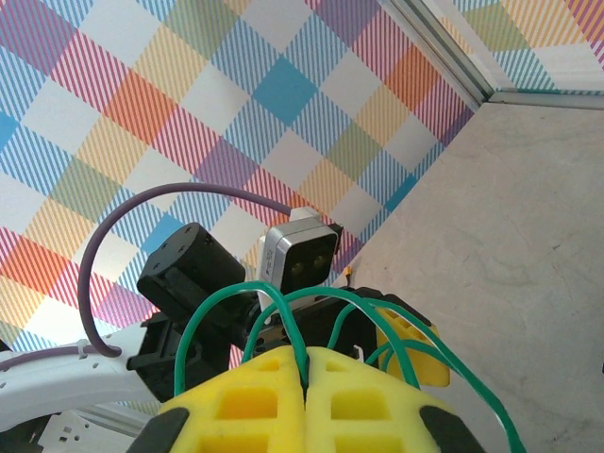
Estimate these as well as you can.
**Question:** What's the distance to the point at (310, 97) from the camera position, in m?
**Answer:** about 0.671 meters

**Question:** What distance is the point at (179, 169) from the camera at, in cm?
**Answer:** about 66.4 centimeters

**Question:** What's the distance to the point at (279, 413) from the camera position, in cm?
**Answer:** about 6.3 centimeters

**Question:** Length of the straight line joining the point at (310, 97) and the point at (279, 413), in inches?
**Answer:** about 26.2 inches

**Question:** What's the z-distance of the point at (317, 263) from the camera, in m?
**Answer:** about 0.240 meters

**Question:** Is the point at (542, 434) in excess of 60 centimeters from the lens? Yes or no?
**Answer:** no

